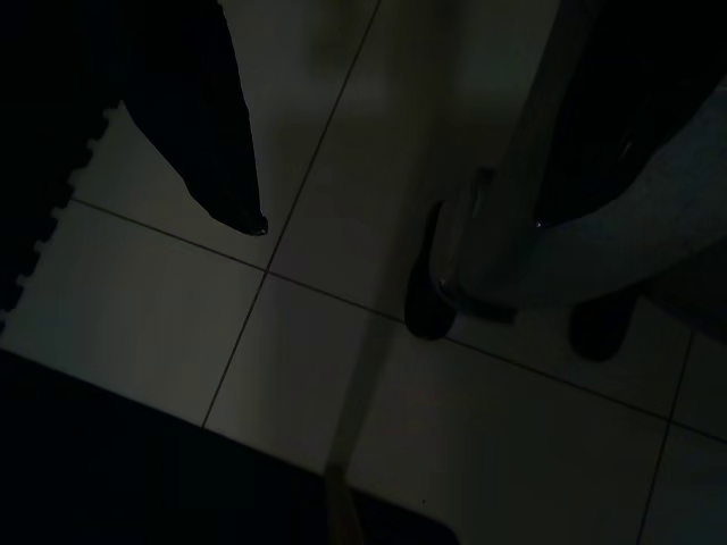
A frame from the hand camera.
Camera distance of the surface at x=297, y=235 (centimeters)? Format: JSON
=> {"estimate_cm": 65.8}
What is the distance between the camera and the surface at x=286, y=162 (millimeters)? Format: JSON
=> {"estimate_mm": 672}
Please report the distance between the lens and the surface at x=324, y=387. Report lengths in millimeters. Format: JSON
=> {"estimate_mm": 627}
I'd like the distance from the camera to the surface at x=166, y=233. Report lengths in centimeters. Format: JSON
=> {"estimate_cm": 67.2}
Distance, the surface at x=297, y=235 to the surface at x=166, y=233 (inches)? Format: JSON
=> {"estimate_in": 7.8}
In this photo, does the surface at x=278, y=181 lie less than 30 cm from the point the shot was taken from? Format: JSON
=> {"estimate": false}
